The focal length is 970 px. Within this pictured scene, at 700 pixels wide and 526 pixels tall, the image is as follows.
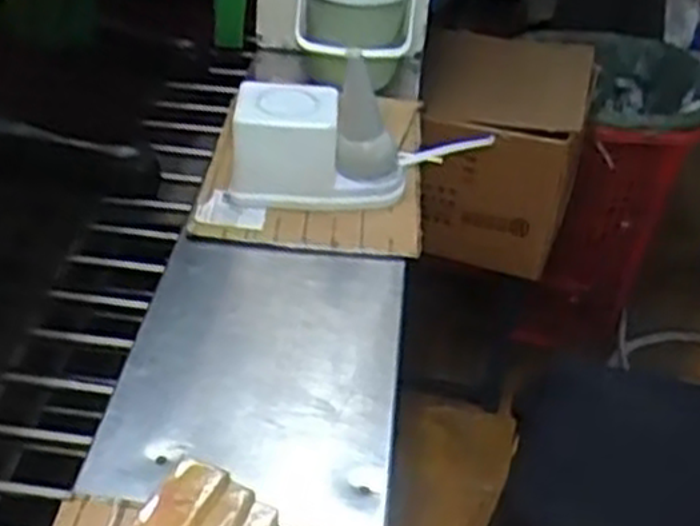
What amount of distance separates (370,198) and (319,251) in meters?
0.111

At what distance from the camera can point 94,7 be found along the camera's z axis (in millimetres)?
1399

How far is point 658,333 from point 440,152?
55.73 inches

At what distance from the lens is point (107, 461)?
2.477 feet

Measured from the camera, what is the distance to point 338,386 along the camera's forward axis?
0.851 meters

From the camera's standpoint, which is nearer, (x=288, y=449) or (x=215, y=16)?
(x=288, y=449)

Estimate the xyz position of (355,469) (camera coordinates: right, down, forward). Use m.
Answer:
(0.004, 0.161, 0.755)

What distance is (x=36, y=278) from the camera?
1.136 metres

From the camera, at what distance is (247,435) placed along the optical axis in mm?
786

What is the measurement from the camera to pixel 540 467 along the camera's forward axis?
3.639 ft

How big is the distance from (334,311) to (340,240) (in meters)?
0.118

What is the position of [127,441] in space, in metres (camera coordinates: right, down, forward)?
(-0.179, 0.143, 0.768)

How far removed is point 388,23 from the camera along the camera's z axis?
129.1 cm

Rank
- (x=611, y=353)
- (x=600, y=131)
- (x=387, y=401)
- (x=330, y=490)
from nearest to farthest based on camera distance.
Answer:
(x=330, y=490), (x=387, y=401), (x=600, y=131), (x=611, y=353)

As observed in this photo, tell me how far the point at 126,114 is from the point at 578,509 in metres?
0.785

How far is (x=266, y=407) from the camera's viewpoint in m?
0.821

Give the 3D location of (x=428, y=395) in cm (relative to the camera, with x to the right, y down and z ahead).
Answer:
(16.4, 27.7, 202.7)

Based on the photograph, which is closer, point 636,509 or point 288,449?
point 288,449

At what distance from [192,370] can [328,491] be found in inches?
6.93

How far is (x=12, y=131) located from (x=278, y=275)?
399mm

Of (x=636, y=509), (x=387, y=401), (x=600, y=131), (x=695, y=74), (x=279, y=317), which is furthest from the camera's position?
(x=695, y=74)

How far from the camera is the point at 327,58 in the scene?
4.218 ft

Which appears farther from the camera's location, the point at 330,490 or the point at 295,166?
the point at 295,166
